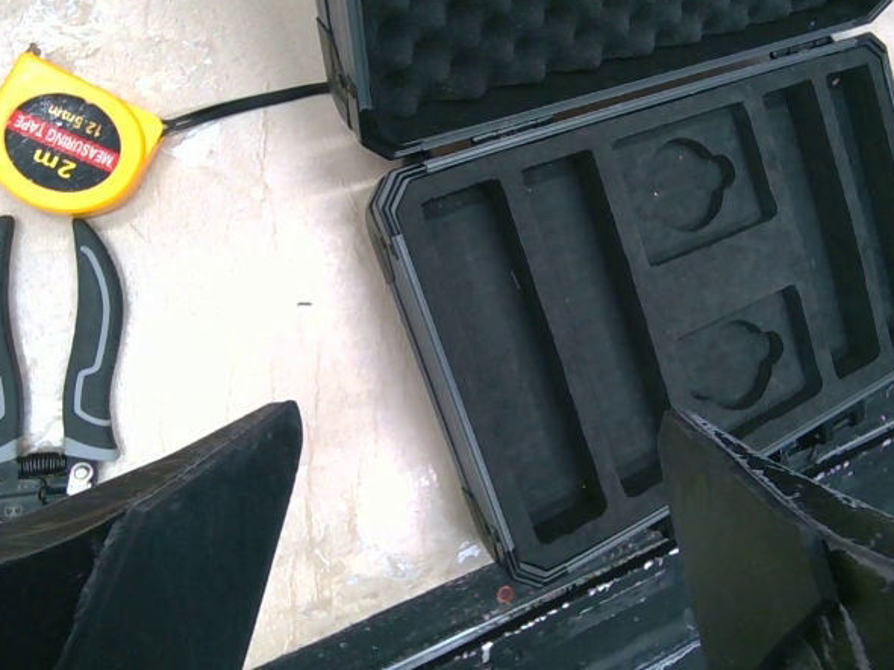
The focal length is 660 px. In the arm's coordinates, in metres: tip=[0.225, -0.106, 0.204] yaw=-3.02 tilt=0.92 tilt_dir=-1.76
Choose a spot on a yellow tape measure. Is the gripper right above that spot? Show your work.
Yellow tape measure: pixel (70, 134)
Spot straight below the gripper: (349, 364)
Error right in the image ~ -0.117 m
Error up in the image ~ 0.098 m
Image right, in the arm's axes = (cos(yaw), sin(yaw)) = (cos(-3.02), sin(-3.02)) = (-0.993, -0.121)
Image up, in the arm's axes = (-sin(yaw), cos(yaw)) = (0.121, -0.993)
Move = error right * image right + error up * image up = -0.117 * (-0.993, -0.121) + 0.098 * (0.121, -0.993) = (0.128, -0.083) m
Goal = tip + move = (0.225, -0.106) + (0.128, -0.083) = (0.353, -0.189) m
Length of the move = sqrt(0.128**2 + (-0.083)**2) = 0.153 m
Lined up (within 0.02 m)? 0.153 >= 0.02, so no
